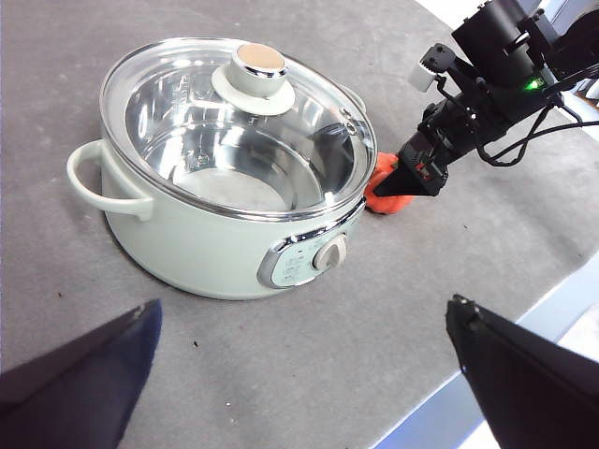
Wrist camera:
Input: Does the pot stretch wider than 10 centimeters? Yes or no?
Output: yes
Input: How far away does the pot sit from the point where this was shot? A rough figure will do.
Output: ~50 centimeters
Input: What's the distance between the lid @ (271, 153) and the pot @ (236, 156)? A rough figure will do.
Output: ~4 centimeters
Input: What does the lid measure lengthwise? A rough figure will do.
Output: ~24 centimeters
Input: Please tell me the depth of the lid as seen from the camera. A rough figure will do.
Output: ~50 centimeters
